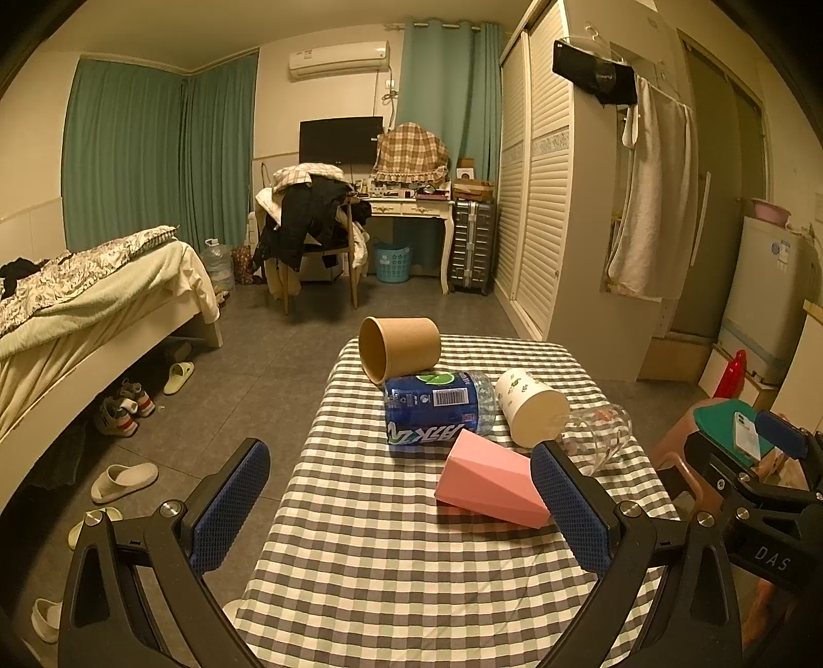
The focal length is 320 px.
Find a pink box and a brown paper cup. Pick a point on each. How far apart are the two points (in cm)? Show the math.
Pink box: at (484, 476), depth ≈ 21.9 cm
Brown paper cup: at (395, 346), depth ≈ 38.4 cm
Difference in the image plane ≈ 12.1 cm
Depth difference = 38.4 − 21.9 = 16.5 cm
Distance = √(difference in the image plane² + depth difference²) = √(12.1² + 16.5²) = 20.5 cm
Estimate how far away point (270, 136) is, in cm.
227.6
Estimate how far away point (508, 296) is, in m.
2.013
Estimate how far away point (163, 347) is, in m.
1.396
